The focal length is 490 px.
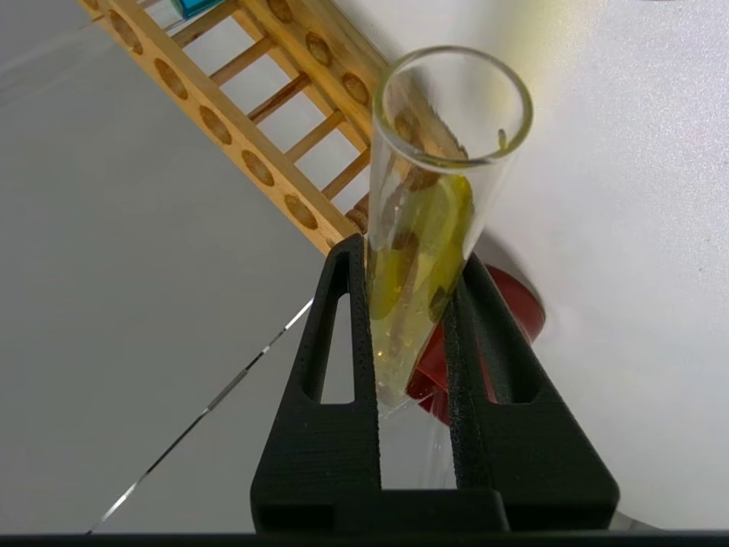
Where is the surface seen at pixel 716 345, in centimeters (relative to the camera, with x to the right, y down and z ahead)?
(17.5, 3.6, 24.3)

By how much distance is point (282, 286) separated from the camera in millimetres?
449

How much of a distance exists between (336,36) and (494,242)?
15.2 centimetres

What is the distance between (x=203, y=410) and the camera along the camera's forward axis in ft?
1.365

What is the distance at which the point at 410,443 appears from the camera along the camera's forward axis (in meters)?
0.467

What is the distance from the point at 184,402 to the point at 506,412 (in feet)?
1.267

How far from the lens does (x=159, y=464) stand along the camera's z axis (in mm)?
401

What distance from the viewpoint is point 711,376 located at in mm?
261

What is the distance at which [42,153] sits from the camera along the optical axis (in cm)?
39.9

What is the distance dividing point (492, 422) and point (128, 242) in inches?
15.89

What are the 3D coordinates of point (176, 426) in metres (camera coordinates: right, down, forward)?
(-0.157, 0.128, 0.408)

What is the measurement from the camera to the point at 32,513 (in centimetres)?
37.0

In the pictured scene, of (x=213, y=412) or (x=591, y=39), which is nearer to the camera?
(x=591, y=39)

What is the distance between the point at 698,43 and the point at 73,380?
0.442 m

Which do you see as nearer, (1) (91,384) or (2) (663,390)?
(2) (663,390)

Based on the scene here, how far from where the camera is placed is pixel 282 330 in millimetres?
446
